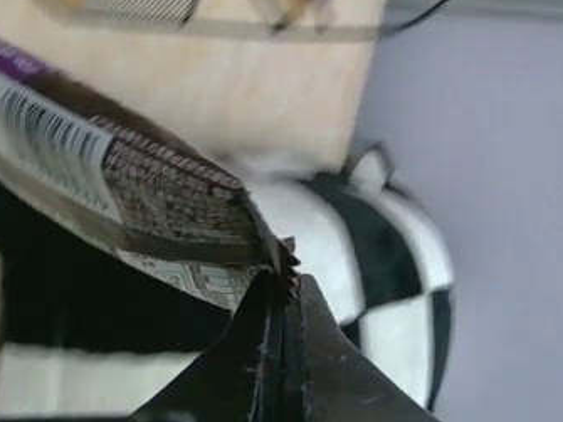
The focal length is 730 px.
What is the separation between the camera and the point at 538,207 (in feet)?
2.985

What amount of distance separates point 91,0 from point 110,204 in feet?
1.204

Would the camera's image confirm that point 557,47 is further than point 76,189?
Yes

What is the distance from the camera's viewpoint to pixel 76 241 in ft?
1.388

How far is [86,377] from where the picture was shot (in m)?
0.423

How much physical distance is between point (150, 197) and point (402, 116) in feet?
2.936

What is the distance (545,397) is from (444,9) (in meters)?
0.533

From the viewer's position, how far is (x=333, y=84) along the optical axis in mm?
871

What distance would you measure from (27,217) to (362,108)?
67.2 centimetres

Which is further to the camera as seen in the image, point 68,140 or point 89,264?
point 89,264

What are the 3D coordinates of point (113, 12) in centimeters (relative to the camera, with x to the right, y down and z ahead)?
(-11.6, -13.7, 49.7)

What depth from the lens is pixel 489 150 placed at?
3.107 feet

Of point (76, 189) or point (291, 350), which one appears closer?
point (291, 350)

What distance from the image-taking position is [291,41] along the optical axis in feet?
2.468

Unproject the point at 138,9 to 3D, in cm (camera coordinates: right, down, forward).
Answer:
(-10.4, -14.6, 52.1)

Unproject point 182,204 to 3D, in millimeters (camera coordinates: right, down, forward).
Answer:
(-19, -1, 136)

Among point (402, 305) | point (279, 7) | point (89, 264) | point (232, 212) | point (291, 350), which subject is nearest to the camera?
point (291, 350)

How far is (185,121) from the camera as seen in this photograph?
60.3cm

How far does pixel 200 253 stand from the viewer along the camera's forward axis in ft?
0.468

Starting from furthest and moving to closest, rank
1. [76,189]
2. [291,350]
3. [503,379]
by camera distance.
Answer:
[503,379] → [76,189] → [291,350]

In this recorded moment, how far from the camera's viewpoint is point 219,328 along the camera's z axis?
417mm

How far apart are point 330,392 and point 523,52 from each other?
3.141ft

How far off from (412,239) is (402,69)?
40.1cm
